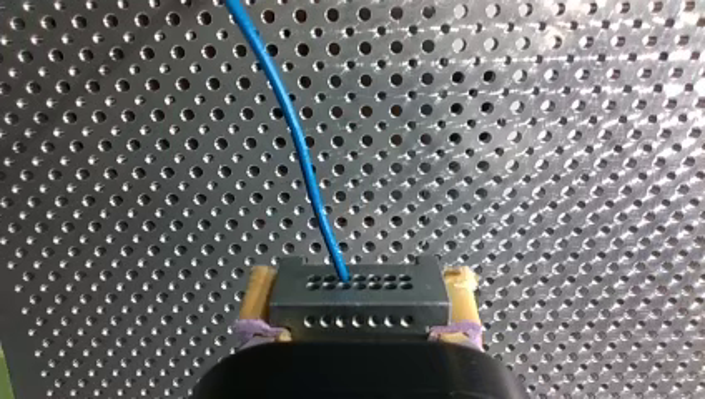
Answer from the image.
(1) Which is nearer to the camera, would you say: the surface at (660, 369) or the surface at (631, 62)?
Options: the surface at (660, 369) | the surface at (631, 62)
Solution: the surface at (631, 62)
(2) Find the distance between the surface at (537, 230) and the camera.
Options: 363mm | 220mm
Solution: 363mm
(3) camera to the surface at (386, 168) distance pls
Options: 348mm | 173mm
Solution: 348mm
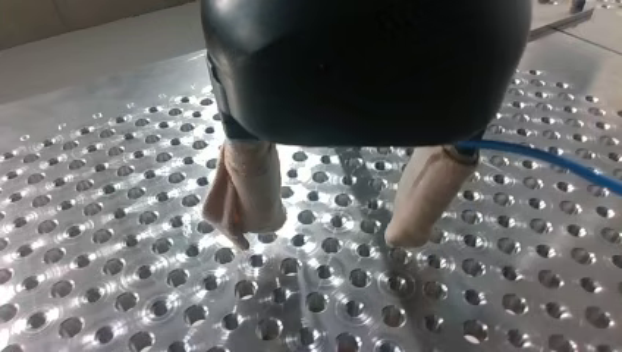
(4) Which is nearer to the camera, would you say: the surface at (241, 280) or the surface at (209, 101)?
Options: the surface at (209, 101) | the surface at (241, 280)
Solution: the surface at (241, 280)
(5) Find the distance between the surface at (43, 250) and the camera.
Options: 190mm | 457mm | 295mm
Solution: 190mm
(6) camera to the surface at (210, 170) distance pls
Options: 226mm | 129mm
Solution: 226mm
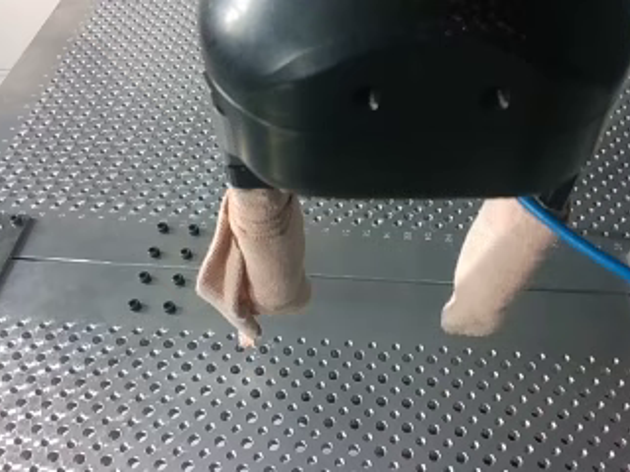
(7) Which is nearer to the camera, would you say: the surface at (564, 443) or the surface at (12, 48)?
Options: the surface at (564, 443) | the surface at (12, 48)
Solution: the surface at (564, 443)
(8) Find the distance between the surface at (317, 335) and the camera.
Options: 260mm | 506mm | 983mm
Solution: 506mm
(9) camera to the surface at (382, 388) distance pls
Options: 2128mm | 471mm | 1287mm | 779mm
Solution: 471mm
